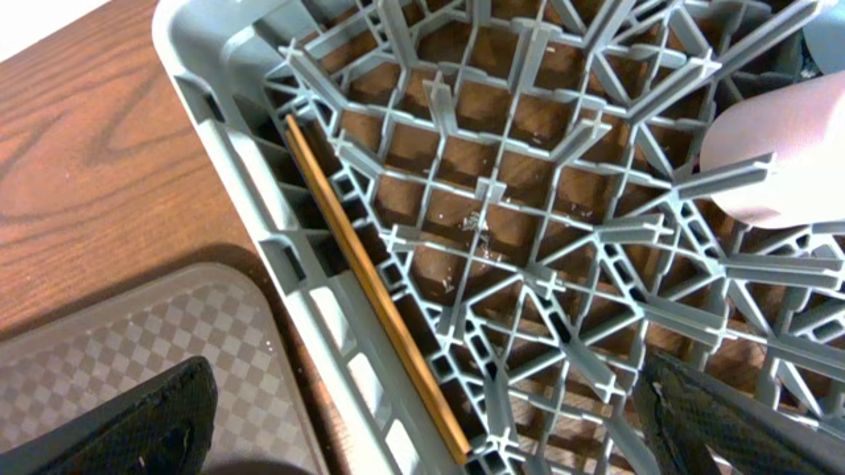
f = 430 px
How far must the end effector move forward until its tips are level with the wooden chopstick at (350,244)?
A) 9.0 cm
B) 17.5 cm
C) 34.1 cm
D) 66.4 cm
B)
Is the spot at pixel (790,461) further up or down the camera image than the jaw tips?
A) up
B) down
B)
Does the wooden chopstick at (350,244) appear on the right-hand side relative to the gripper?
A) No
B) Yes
A)
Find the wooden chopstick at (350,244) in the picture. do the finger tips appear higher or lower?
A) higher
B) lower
B)
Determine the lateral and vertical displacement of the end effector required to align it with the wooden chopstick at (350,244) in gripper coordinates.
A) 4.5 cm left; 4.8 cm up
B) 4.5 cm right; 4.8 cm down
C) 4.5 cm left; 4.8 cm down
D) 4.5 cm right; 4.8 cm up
C)
